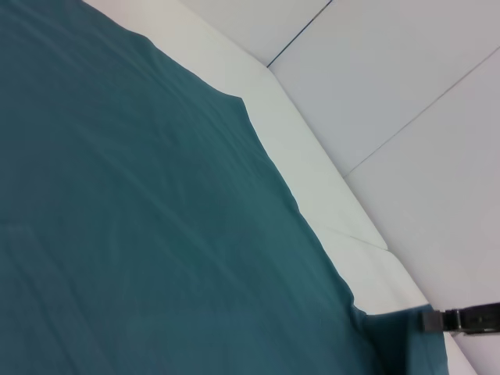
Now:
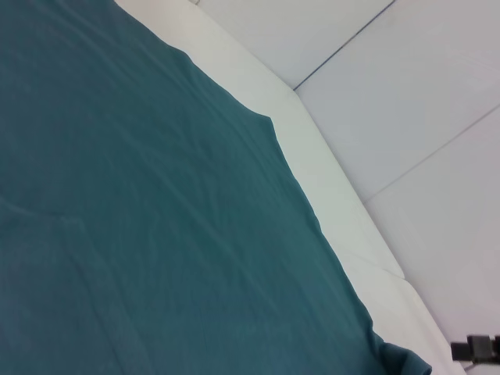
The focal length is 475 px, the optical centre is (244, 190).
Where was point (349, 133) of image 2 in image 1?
[325, 108]
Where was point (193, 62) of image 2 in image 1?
[155, 46]
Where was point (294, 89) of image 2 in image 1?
[267, 66]
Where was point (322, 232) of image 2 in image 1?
[300, 212]
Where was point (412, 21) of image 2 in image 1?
out of view
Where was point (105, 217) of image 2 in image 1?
[58, 218]
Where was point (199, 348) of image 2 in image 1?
[167, 345]
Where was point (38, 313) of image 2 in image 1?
out of view
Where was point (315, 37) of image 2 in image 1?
[284, 11]
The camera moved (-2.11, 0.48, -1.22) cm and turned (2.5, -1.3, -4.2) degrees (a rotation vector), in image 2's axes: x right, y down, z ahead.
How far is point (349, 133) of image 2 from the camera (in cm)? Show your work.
Same point in image 1: (325, 108)
Lens distortion: small
Corrected for the turn = (325, 108) rotated by (-2.5, 1.3, 4.2) degrees = (341, 135)
Shift in x = 341 − 349 = -8 px, too small to triangulate
Estimated depth ≈ 111.4 cm
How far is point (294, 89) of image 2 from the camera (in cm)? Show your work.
Same point in image 1: (267, 66)
Lens distortion: small
Corrected for the turn = (267, 66) rotated by (-2.5, 1.3, 4.2) degrees = (286, 90)
Shift in x = 286 − 294 = -8 px, too small to triangulate
Estimated depth ≈ 123.8 cm
